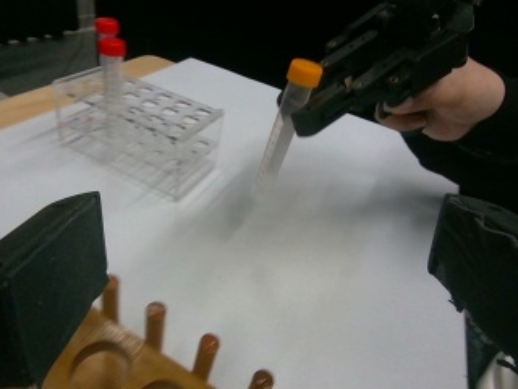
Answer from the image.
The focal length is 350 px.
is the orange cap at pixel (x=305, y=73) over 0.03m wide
Nope.
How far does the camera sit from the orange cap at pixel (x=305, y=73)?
Maybe 219mm.
